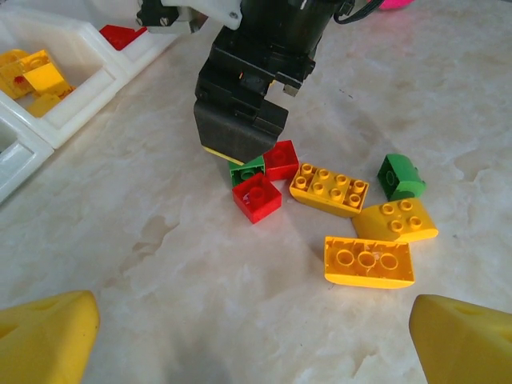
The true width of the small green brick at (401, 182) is 1.3 inches.
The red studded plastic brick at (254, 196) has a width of 1.4 inches.
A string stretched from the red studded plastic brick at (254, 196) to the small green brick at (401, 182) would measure 4.8 inches.
